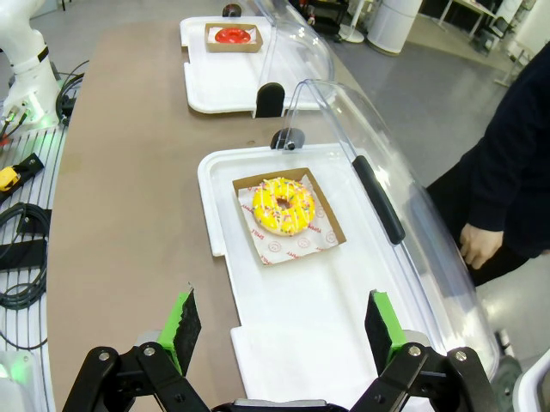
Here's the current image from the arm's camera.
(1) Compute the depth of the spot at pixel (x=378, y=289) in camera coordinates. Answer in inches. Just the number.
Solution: 17.1
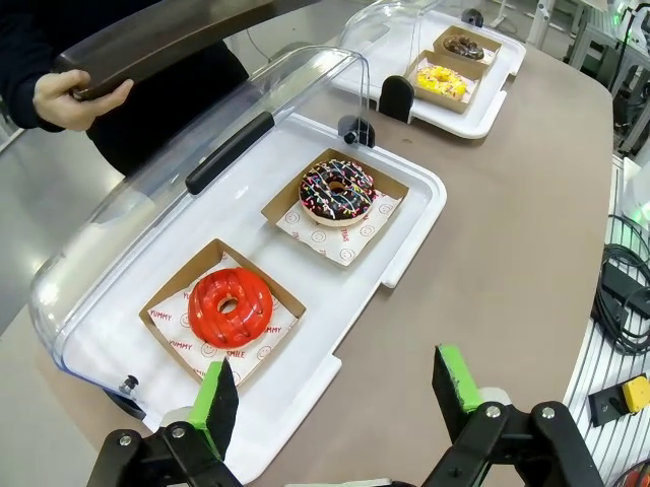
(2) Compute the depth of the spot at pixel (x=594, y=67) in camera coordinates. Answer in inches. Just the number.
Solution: 77.5
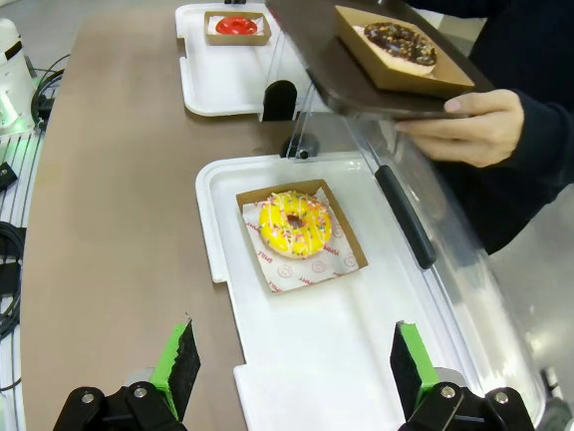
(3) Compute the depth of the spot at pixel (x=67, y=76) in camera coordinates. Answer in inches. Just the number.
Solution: 23.8
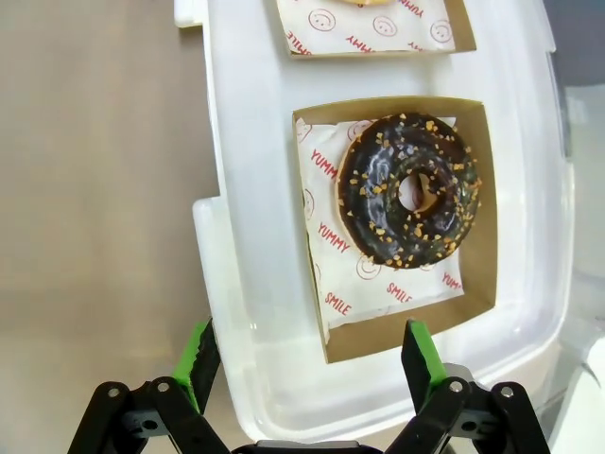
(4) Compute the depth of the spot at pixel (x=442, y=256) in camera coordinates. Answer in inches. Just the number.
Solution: 7.7
